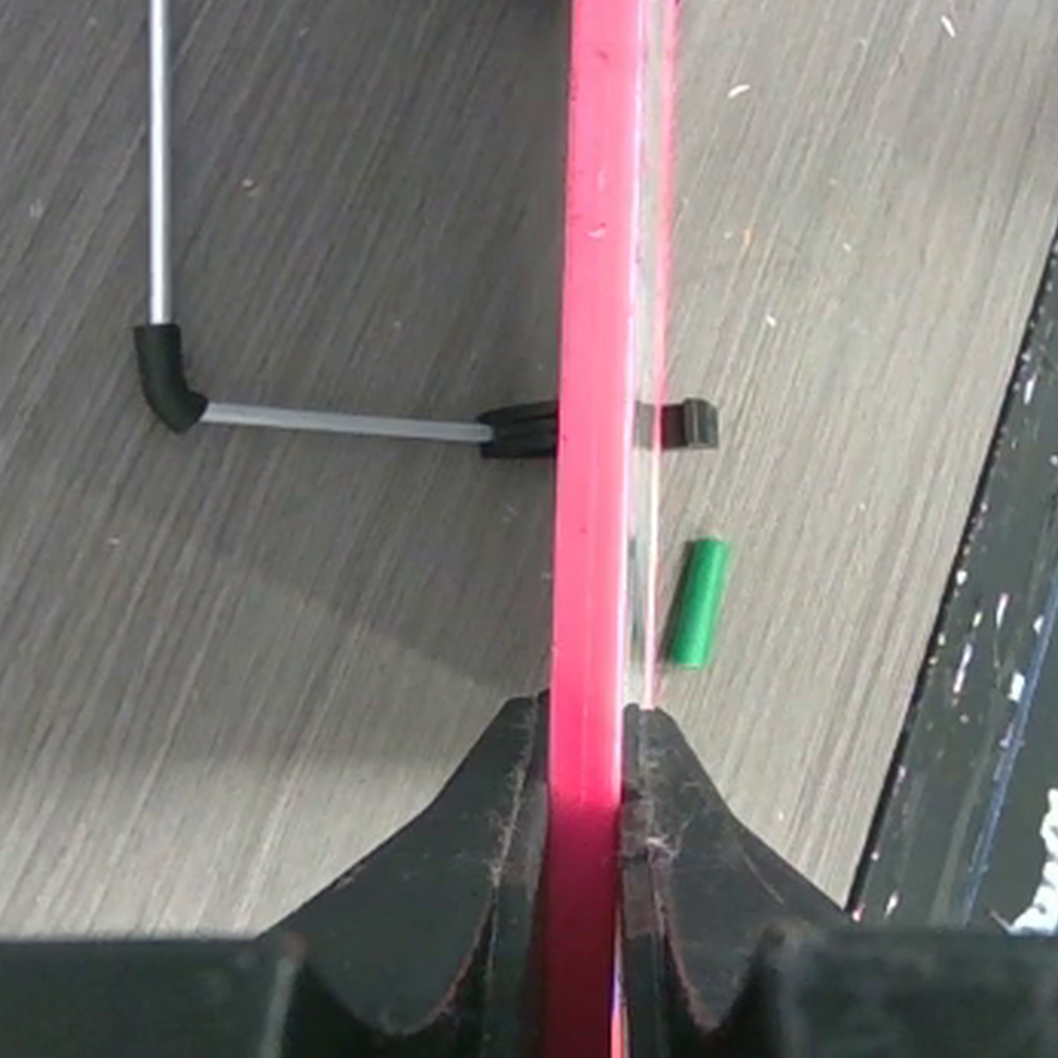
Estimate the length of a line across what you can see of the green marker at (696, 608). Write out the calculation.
Physical span ≈ 4.1 cm
Opposite edges: (685, 664), (711, 539)
Span in pixels = √((711 - 685)² + (664 - 539)²) = 128 px
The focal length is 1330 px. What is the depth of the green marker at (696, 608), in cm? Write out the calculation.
Depth = focal length · physical span / span in pixels = 1330 · 4.1 / 128 = 42.6 cm
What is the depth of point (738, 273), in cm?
44.3
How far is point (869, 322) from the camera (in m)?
0.485
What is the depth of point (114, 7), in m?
0.312
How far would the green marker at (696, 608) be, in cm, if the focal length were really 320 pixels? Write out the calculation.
Depth = focal length · physical span / span in pixels = 320 · 4.1 / 128 = 10.2 cm
